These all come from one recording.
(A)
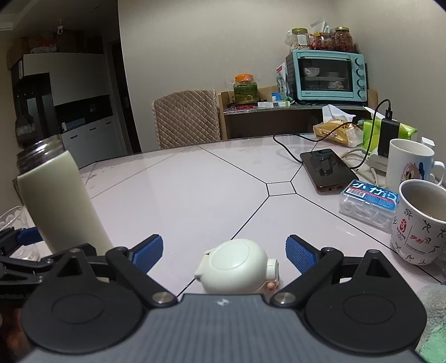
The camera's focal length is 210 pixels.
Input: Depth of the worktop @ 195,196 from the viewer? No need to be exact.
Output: 362 mm
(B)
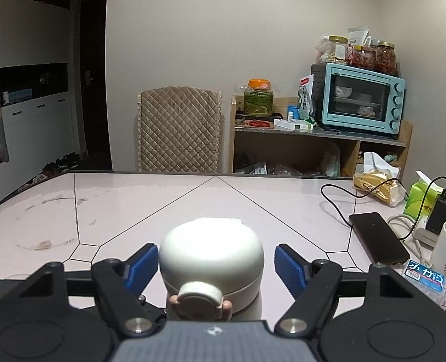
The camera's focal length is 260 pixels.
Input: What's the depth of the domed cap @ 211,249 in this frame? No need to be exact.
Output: 121 mm
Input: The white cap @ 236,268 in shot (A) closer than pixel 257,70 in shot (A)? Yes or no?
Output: Yes
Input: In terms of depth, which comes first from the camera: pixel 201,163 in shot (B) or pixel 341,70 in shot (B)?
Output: Pixel 341,70 in shot (B)
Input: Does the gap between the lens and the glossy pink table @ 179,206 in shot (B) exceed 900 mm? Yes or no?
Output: No
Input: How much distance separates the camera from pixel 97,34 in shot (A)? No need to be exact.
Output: 2026 mm
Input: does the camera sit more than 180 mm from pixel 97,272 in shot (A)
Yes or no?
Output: No
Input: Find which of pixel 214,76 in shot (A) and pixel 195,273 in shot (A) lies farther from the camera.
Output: Pixel 214,76 in shot (A)
